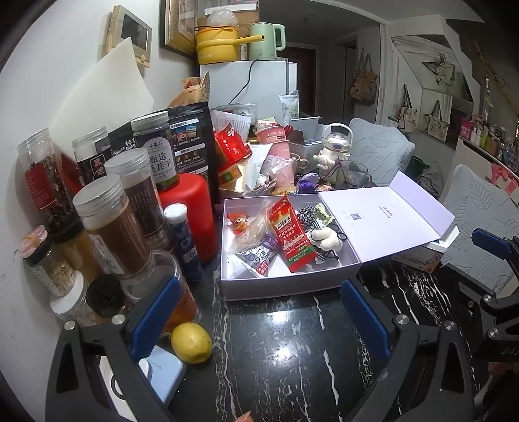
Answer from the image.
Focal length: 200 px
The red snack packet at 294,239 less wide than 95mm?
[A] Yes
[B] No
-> A
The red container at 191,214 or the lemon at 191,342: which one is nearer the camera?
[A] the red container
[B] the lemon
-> B
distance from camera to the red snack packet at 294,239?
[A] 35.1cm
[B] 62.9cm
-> A
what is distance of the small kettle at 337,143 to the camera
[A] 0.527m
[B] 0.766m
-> A
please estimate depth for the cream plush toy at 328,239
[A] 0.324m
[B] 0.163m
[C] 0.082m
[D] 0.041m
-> A
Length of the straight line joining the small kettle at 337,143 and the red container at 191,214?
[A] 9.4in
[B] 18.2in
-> B
